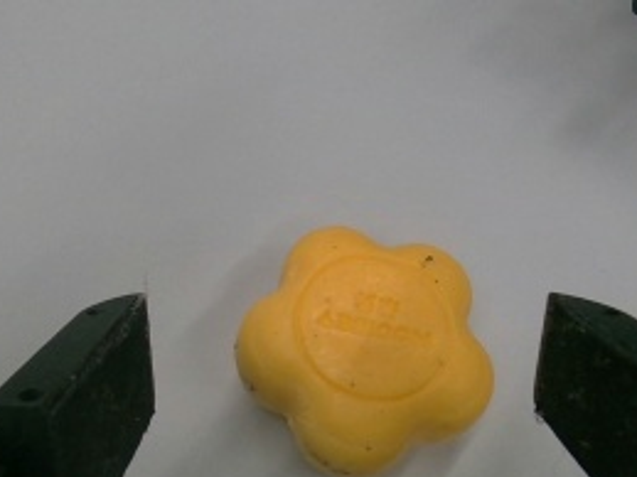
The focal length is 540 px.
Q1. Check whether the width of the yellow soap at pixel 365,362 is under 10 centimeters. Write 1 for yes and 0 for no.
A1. 1

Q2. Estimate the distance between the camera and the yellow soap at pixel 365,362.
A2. 12.3 centimeters

